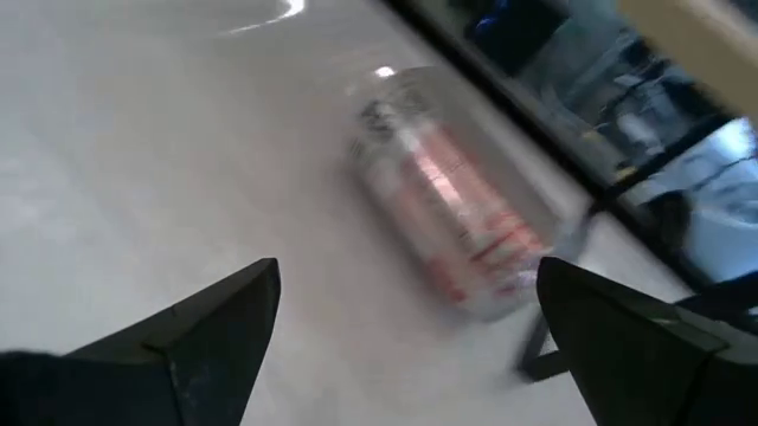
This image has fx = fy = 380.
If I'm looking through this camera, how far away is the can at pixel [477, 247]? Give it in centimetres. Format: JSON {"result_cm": 17}
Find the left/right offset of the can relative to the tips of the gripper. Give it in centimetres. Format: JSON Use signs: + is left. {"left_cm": -3}
